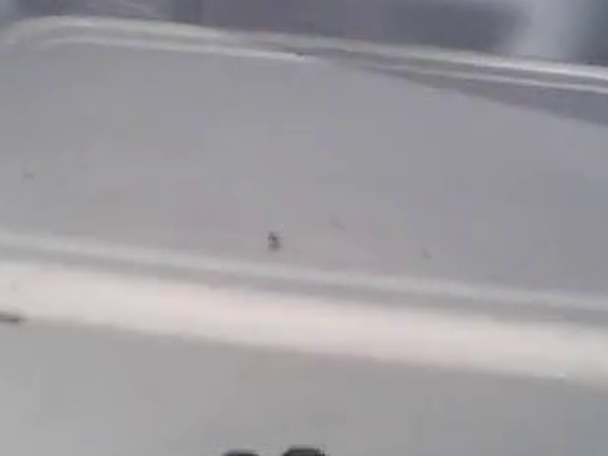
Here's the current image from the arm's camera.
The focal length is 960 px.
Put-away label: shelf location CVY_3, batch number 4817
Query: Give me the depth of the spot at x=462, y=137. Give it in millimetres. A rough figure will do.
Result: 231 millimetres.
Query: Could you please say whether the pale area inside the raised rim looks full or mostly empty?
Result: It looks mostly empty, with just a few small dark specks.
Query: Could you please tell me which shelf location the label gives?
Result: CVY_3
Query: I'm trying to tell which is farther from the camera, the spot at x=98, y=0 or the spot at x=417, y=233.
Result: The spot at x=98, y=0.
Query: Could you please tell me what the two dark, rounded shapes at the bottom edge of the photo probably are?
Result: Probably the gripper's fingertips
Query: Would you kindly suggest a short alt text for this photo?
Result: Blurry close-up of a pale, rimmed surface
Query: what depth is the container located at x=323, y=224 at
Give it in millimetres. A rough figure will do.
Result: 189 millimetres.
